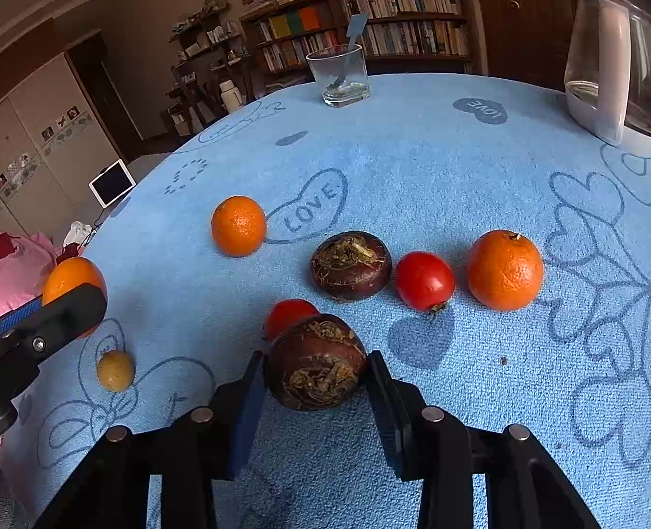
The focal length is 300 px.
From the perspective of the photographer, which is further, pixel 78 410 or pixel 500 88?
pixel 500 88

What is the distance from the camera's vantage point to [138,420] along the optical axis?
0.13 metres

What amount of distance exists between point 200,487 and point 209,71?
2.35 meters

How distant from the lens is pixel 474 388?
0.347 feet

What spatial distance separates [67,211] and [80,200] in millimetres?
216

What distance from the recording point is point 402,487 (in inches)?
3.42

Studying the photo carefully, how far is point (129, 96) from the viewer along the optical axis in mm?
3337

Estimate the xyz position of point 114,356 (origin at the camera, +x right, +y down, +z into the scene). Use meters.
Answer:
(-0.132, 0.055, 0.143)

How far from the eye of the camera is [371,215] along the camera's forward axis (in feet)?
0.62

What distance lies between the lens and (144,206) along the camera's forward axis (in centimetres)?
29.0

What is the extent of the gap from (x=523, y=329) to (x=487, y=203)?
0.294 ft

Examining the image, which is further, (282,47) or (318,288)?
(282,47)

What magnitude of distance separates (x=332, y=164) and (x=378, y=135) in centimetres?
6.0

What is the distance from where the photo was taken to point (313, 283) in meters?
0.17

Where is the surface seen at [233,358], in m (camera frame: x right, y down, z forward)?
(-0.049, 0.049, 0.145)

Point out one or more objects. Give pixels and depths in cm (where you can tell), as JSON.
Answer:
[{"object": "red tomato", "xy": [289, 315]}, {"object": "stemmed orange", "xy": [506, 268], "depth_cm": 11.0}, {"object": "blue cloth", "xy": [415, 172], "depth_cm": 20.7}, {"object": "smaller orange", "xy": [237, 224], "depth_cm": 17.6}, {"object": "dark brown water chestnut", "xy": [316, 362]}]

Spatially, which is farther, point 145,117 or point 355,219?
point 145,117

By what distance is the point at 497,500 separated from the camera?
0.153ft
